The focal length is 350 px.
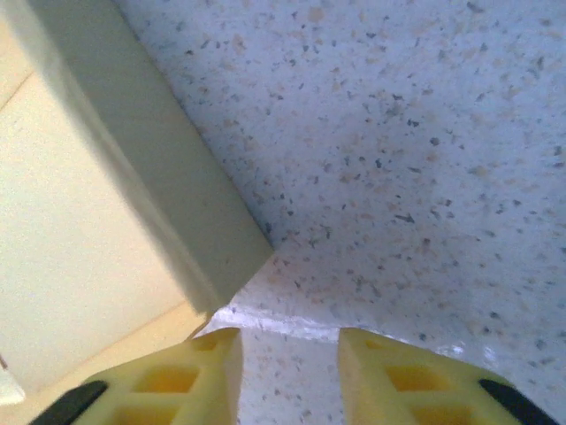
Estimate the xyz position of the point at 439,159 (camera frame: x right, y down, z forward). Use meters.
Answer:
(0.043, -0.015, 0.095)

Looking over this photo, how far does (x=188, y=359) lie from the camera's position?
7.3 cm

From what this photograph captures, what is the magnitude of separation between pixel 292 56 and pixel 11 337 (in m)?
0.17

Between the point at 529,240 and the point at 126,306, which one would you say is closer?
the point at 529,240

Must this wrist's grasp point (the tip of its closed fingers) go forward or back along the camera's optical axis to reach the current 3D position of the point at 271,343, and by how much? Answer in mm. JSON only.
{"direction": "forward", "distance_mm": 28}

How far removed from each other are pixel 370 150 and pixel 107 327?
12.0cm

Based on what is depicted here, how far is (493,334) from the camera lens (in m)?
0.10

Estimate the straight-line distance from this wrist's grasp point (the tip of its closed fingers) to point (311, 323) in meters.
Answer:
0.02

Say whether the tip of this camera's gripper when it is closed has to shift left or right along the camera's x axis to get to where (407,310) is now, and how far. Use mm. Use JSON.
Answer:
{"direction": "right", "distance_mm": 36}

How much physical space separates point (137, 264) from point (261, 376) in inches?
2.38

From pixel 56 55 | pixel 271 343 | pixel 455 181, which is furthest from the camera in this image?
pixel 271 343

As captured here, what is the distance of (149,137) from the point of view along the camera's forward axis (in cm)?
8.8

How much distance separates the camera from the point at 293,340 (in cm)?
11.9

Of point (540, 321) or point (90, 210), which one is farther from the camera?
point (90, 210)

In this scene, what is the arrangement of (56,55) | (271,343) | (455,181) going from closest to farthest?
(56,55), (455,181), (271,343)

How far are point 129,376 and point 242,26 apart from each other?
9.6 centimetres

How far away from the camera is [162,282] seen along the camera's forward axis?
0.12 meters

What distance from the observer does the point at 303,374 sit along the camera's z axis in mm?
120

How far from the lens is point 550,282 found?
94 mm

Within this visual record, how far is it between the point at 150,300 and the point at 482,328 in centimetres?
11.0

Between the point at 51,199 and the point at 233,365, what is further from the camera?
the point at 51,199

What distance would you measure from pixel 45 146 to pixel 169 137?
0.205 ft

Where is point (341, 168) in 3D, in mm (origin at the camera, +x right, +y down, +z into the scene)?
(17, -14, 103)

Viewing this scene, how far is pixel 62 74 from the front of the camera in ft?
0.24

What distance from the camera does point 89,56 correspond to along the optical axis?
3.27 inches

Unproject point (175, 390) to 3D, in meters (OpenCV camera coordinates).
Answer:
(-0.023, 0.037, 0.073)

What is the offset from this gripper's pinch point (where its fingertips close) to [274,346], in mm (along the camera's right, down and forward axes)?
(-5, 11, 28)
